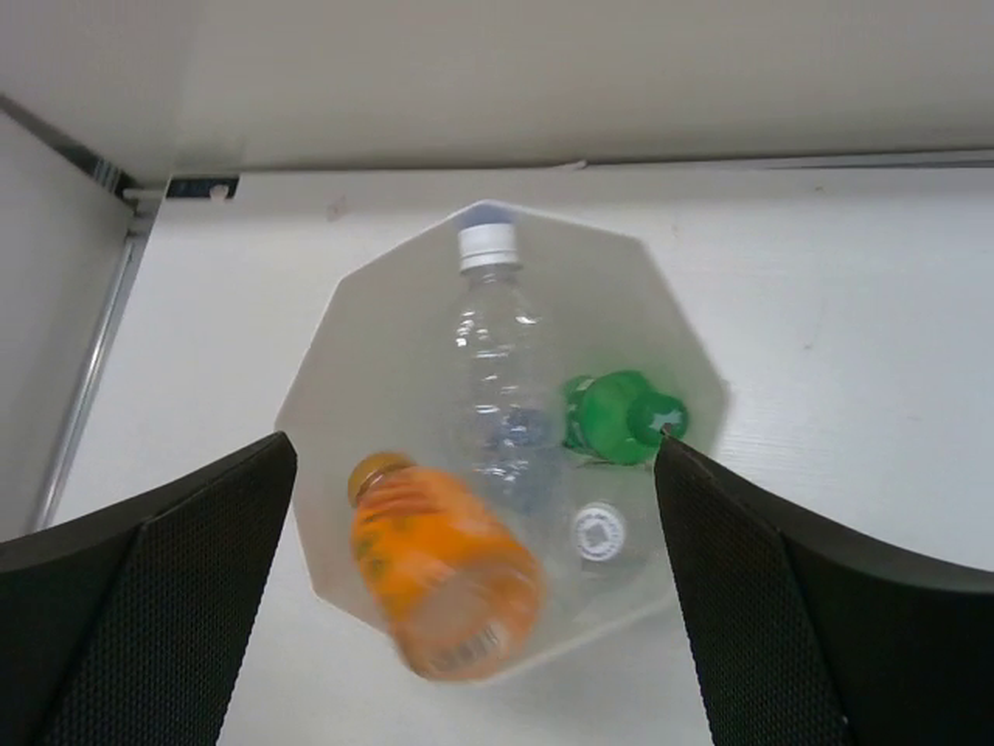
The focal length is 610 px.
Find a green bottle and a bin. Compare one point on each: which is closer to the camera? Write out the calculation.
Green bottle: pixel (622, 417), depth: about 36.6 cm
Bin: pixel (322, 389), depth: about 32.1 cm
Comparison: 32.1 < 36.6
Answer: bin
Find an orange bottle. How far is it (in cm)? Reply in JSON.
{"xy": [443, 578], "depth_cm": 20.7}
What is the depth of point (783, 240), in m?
0.56
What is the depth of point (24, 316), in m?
0.72
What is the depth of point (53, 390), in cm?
76.6
